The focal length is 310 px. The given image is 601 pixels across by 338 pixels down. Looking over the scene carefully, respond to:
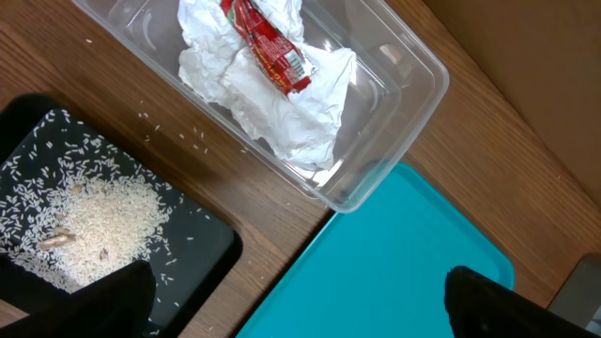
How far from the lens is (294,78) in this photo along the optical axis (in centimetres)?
34.6

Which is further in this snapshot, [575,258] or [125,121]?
[575,258]

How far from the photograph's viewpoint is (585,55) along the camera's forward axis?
32.2 cm

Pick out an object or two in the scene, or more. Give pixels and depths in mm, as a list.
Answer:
- black tray [202, 245]: 371 mm
- red wrapper [270, 47]: 338 mm
- crumpled napkin [273, 89]: 356 mm

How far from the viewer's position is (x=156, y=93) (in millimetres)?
350

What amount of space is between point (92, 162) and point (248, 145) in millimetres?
174

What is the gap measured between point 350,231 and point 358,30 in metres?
0.253

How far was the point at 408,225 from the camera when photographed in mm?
433

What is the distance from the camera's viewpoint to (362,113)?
0.401m

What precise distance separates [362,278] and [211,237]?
0.695ft

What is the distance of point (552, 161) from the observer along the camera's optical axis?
0.485m

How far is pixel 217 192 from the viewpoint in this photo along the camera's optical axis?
0.374m

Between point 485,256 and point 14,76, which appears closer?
point 14,76

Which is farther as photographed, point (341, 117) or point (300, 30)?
point (341, 117)

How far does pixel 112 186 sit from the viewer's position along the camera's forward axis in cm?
34.3

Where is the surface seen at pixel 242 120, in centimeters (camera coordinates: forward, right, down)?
(34.2, -6.7, -5.5)

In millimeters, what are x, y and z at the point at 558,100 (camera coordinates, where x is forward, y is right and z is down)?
(391, 332, -89)

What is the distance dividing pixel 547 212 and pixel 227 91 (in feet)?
1.733
